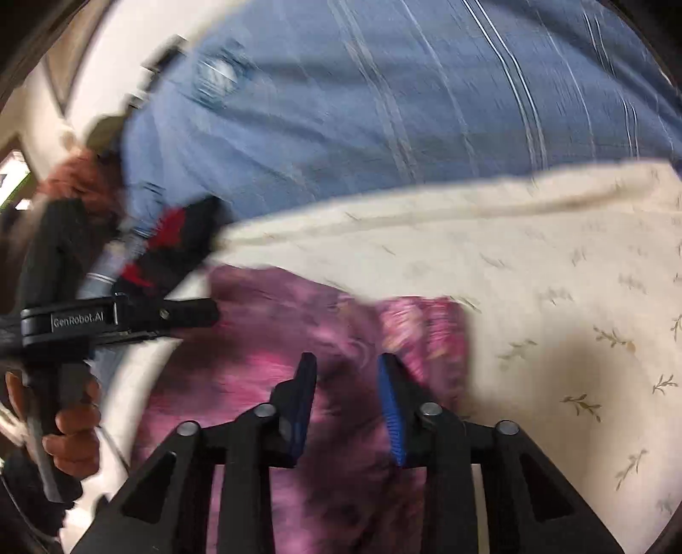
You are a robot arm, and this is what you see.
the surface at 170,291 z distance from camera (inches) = 15.3
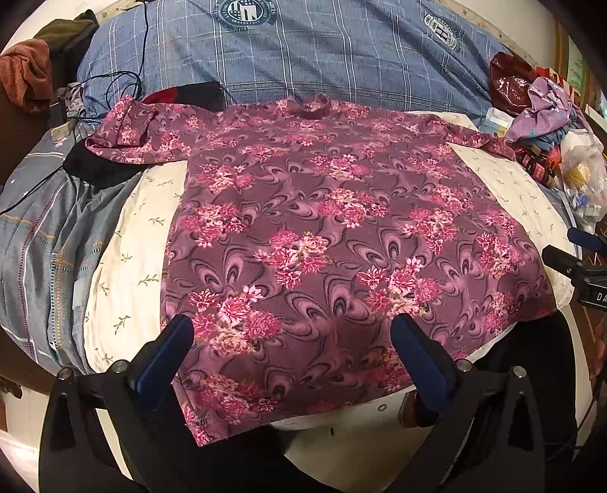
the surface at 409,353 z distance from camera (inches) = 3.3
